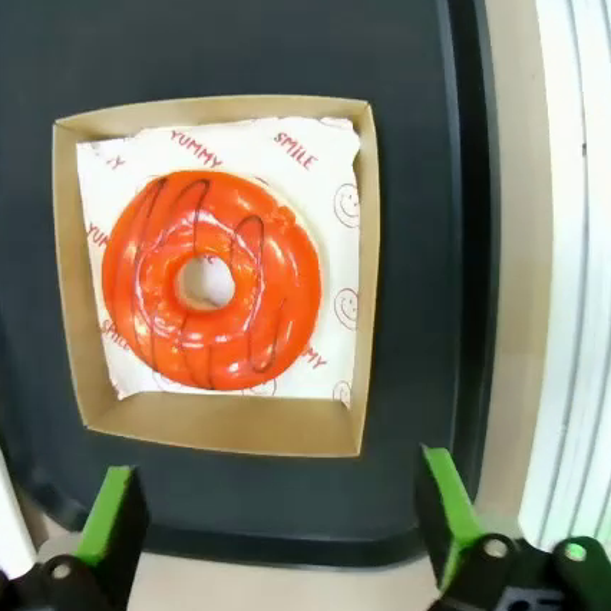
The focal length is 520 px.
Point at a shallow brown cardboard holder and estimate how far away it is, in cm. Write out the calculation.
Position in the image: (214, 423)
Endpoints: (216, 98), (216, 449)
Apparent span = 449 - 98 = 351 px
Actual span ≈ 15.1 cm
Depth = focal length · actual span / apparent span = 520 · 15.1 / 351 = 22.4 cm
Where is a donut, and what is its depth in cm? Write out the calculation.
Position in the image: (233, 346)
Endpoints: (105, 254), (318, 307)
Apparent span = √((318 - 105)² + (307 - 254)²) = 219 px
Actual span ≈ 9.2 cm
Depth = focal length · actual span / apparent span = 520 · 9.2 / 219 = 21.8 cm
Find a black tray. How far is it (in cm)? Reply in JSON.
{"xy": [48, 43], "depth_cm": 22.4}
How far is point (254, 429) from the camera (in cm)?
23.5
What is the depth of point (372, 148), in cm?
19.4
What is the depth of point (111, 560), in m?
0.104
